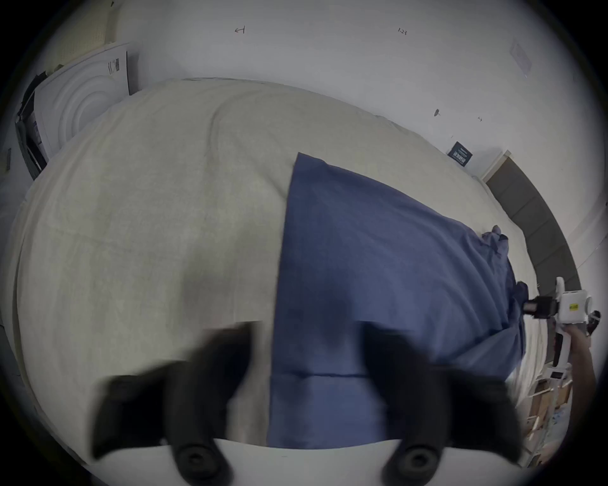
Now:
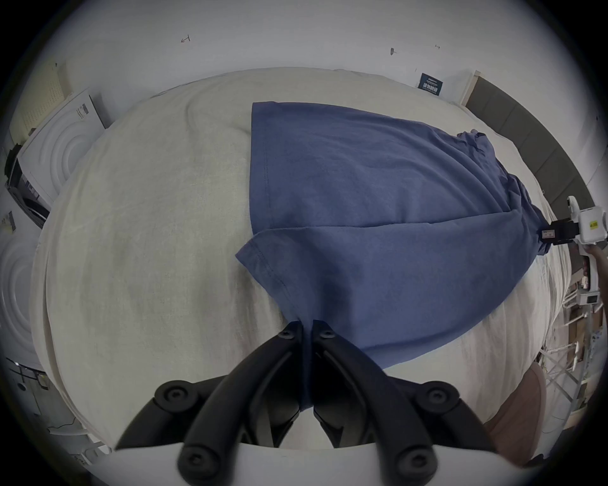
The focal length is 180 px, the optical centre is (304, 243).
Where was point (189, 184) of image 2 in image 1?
[194, 256]
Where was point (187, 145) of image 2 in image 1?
[201, 179]
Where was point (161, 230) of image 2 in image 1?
[152, 316]
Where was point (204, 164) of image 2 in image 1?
[219, 228]
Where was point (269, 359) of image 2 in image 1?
on the gripper
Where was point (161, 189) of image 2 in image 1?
[155, 242]
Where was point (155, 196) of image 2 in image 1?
[145, 251]
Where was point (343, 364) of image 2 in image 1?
on the gripper
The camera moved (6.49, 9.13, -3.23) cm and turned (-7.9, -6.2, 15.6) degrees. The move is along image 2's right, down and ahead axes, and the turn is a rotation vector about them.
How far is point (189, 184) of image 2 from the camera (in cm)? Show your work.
Same point in image 1: (194, 256)
Lens distortion: too large to triangulate
Depth by eye ≈ 19.2 cm
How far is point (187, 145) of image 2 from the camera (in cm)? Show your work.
Same point in image 1: (201, 179)
Lens distortion: too large to triangulate
Depth by eye ≈ 22.8 cm
